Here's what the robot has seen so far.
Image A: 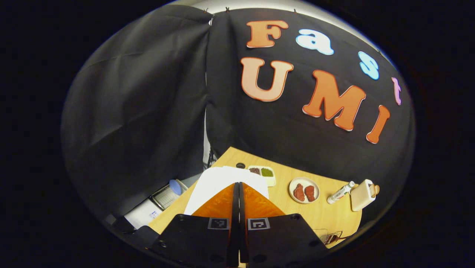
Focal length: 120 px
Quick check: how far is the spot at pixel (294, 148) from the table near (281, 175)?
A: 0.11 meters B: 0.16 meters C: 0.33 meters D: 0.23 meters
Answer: D
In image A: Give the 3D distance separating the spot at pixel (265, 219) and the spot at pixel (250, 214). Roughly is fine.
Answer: 0.02 meters
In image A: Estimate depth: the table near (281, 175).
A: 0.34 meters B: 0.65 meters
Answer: B
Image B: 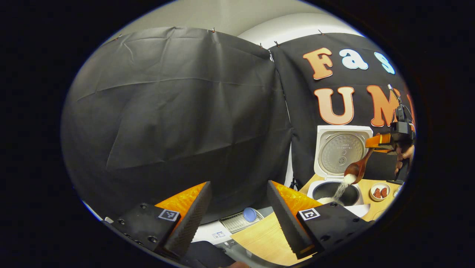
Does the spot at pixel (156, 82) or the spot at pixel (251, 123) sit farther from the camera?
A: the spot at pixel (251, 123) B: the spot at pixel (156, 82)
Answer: A
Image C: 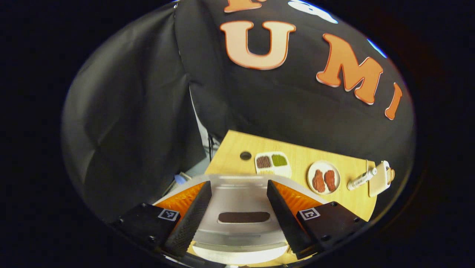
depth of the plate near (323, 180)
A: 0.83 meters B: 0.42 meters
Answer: B
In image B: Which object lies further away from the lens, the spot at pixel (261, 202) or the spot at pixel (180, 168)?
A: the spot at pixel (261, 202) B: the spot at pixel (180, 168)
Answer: A
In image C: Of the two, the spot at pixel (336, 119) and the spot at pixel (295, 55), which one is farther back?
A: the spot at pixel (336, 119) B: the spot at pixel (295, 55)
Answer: A
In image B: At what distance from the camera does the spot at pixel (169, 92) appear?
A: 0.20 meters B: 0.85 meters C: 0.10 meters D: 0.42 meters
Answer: D
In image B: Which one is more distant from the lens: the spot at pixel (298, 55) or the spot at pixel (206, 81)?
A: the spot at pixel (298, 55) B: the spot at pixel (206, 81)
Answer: A
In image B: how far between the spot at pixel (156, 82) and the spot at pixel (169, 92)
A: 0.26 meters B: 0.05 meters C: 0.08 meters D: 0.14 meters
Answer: C
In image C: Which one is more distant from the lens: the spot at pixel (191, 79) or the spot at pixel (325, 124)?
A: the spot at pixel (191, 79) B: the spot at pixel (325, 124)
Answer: A
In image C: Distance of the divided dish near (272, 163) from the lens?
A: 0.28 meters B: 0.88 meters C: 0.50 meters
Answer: C
